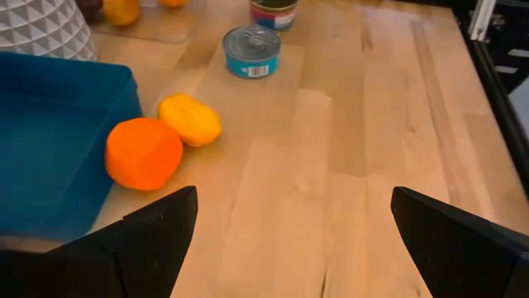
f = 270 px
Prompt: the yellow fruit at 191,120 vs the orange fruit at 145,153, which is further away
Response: The yellow fruit.

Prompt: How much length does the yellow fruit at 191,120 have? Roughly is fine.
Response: Approximately 0.07 meters.

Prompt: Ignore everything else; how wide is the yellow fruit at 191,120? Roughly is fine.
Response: Approximately 0.05 meters.

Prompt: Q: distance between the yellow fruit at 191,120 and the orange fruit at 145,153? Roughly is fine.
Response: Approximately 0.07 meters.

